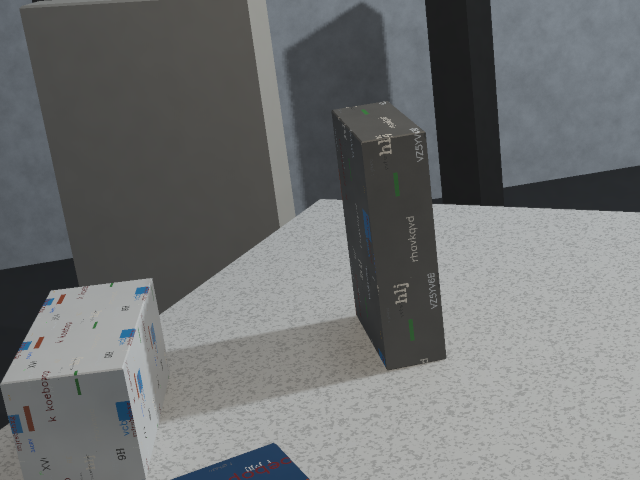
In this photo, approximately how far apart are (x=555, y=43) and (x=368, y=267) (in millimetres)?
2655

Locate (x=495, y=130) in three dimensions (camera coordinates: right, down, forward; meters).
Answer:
(0.469, -0.293, 2.883)

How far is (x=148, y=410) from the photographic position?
0.655 metres

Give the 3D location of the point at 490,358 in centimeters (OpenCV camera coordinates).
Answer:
(11.3, 7.8, 71.2)

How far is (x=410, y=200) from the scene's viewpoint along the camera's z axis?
677 millimetres

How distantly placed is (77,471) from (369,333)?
0.761 ft

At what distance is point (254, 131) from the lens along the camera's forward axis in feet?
5.716

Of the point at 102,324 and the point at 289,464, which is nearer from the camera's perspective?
the point at 289,464

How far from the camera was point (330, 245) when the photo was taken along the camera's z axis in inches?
37.40

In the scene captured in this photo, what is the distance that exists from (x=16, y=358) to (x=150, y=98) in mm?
1230

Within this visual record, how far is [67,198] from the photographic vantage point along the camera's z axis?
198.5cm

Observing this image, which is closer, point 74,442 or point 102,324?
point 74,442

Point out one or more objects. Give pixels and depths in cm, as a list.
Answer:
- box (89, 384): 60.1 cm

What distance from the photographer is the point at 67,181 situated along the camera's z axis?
1970mm

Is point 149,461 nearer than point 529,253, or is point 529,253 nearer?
point 149,461

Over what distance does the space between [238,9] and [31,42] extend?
1.431 ft

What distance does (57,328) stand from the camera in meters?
0.662

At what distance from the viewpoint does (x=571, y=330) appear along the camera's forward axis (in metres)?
0.736
